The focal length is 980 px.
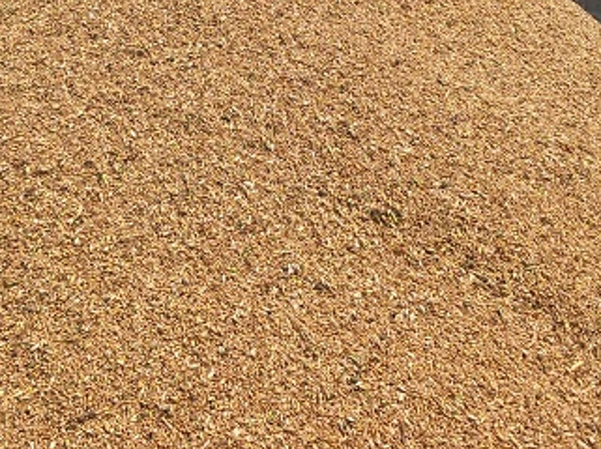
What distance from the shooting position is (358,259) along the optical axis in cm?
231

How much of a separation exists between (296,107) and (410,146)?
0.32m

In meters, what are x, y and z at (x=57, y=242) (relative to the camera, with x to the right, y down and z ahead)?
(-0.56, 0.04, 2.22)

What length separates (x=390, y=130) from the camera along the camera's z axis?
261 cm

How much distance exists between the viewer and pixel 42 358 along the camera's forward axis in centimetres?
202

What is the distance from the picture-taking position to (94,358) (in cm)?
203

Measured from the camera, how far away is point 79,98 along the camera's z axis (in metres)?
2.55

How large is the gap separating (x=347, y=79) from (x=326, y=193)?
0.44 m

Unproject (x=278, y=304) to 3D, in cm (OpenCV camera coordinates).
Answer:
(-5, 17, 218)

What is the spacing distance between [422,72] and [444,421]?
1150 mm

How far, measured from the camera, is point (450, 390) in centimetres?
209

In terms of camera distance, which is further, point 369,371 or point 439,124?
point 439,124

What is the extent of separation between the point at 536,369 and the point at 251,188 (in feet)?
2.53

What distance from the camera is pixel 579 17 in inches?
150

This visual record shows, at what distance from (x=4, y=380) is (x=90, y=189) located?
53cm

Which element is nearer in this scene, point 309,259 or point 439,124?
point 309,259

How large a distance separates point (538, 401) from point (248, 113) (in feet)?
3.33

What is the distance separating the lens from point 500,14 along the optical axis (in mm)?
3318

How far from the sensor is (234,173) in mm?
2409

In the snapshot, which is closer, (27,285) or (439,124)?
(27,285)

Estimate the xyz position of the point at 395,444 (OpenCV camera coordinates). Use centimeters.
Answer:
(19, 43, 199)
